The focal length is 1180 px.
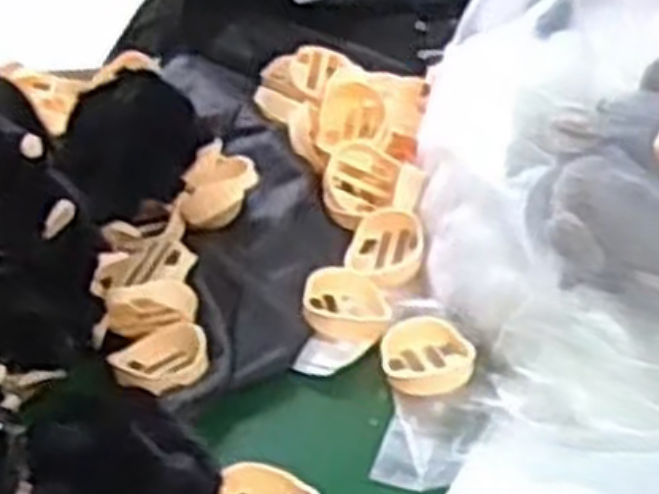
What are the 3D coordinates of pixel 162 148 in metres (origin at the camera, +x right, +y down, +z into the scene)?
(-0.110, -0.064, 0.812)

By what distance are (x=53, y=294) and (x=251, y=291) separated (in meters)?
0.124

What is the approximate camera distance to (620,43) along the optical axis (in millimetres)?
846

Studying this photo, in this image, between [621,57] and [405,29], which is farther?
[405,29]

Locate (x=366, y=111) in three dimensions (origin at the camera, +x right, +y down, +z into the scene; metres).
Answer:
(0.029, -0.100, 0.900)

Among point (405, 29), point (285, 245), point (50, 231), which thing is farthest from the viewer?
point (405, 29)

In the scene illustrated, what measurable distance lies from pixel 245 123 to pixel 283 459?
31.0 centimetres

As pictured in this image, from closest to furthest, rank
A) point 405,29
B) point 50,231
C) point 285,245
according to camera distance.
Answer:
1. point 50,231
2. point 285,245
3. point 405,29

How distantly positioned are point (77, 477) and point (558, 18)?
475 millimetres

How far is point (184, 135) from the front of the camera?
0.821 metres

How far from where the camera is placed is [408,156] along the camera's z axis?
35.46 inches

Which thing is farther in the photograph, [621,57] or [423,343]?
[621,57]

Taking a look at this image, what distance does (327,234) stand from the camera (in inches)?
32.52

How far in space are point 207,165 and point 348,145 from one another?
0.112 metres

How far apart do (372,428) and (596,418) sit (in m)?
0.133

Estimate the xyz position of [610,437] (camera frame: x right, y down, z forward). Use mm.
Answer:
(164, 111, 669)

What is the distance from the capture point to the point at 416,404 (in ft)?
2.319

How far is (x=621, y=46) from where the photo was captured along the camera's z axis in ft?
2.775

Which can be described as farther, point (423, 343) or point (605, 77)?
point (605, 77)

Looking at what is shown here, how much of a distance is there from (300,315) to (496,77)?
0.723ft

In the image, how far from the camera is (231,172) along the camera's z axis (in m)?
0.831

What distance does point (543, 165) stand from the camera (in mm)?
739

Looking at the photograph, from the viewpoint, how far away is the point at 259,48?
1.068 m
